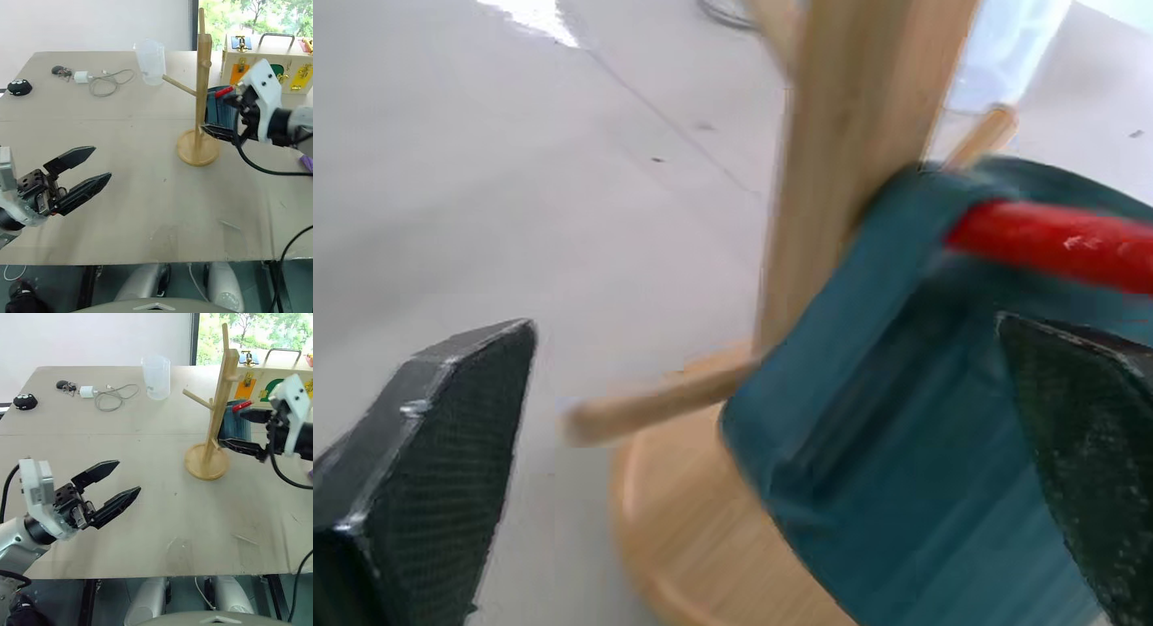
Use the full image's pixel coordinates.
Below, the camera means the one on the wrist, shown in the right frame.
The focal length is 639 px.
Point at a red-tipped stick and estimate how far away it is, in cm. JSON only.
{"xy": [1081, 243], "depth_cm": 9.8}
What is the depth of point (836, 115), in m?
0.126
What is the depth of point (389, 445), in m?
0.064
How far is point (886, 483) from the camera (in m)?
0.130
